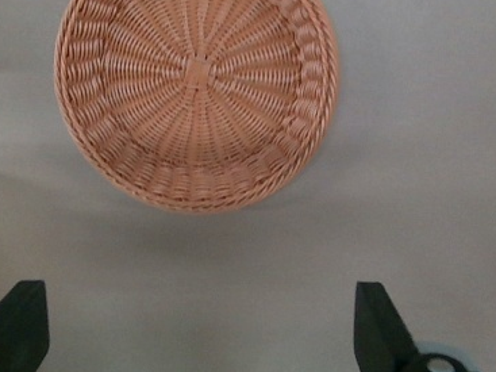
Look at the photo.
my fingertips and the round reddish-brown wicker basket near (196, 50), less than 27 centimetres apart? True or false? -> False.
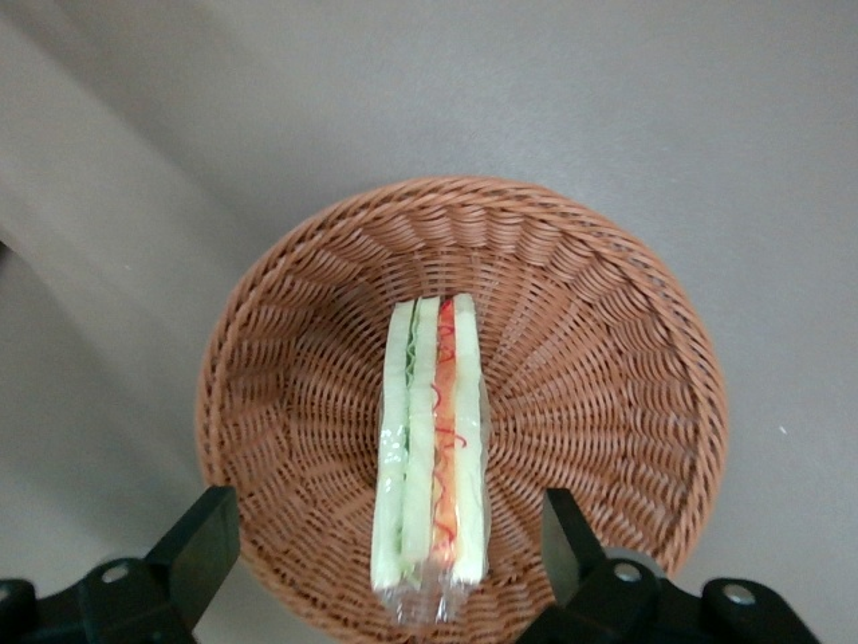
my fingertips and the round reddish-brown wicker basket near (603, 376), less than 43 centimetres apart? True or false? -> True.
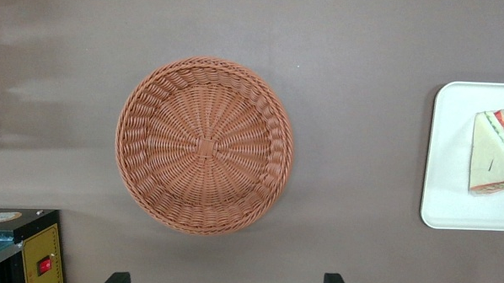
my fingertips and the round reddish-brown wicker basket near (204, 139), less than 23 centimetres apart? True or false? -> False.
